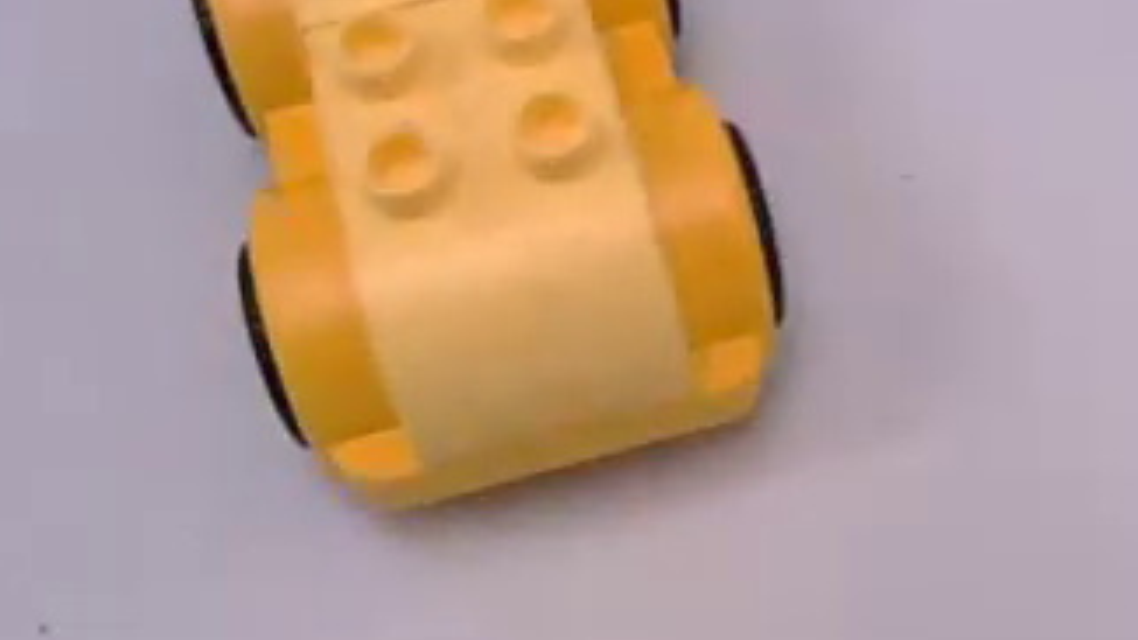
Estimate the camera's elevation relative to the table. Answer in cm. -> 16.1 cm
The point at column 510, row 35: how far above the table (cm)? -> 4.2 cm
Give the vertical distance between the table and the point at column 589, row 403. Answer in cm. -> 2.5 cm
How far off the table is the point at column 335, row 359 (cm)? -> 3.1 cm
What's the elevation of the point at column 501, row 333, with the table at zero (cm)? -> 3.4 cm
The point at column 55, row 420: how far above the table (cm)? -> 0.0 cm
